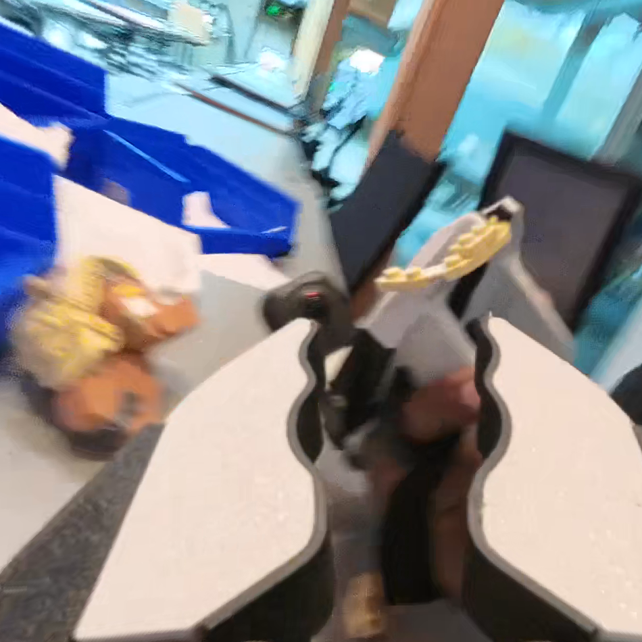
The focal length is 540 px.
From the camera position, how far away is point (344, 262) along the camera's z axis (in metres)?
1.015

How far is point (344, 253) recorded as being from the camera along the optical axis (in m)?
1.046

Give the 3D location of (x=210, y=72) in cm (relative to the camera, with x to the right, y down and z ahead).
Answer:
(-79.8, -190.2, 463.5)

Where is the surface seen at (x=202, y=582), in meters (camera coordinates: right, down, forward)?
(-0.014, 0.032, 0.067)

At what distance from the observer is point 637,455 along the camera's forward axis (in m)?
0.078

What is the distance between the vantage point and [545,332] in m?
0.195

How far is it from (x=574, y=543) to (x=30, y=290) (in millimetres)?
287

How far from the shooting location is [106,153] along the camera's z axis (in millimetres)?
785

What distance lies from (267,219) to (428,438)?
75.2cm

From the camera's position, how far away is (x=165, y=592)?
6.7 centimetres

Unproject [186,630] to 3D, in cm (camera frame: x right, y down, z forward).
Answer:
(-1.5, 3.5, 6.1)

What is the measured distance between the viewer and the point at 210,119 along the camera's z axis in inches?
92.35

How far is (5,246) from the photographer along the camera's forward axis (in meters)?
0.353

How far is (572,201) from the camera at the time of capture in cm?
77.2
